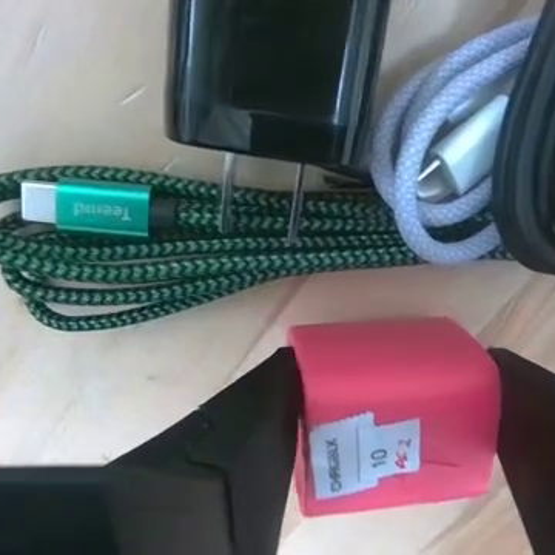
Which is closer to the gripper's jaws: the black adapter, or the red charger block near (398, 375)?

red charger block

